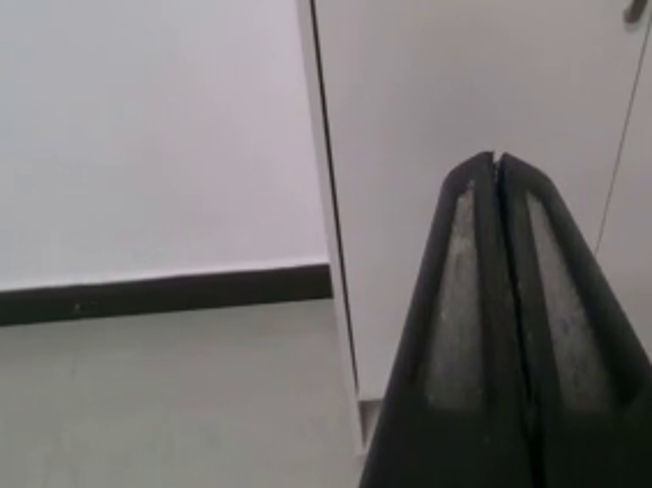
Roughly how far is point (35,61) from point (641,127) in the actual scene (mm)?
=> Around 639 mm, point to point.
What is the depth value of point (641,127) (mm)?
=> The camera is 589 mm from point (641,127).
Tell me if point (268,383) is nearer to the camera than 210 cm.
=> Yes.
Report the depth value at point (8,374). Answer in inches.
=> Point (8,374) sits about 43.9 in away.
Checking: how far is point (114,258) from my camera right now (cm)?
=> Maybe 108.6 cm.
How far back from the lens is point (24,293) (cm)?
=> It's about 112.0 cm away.
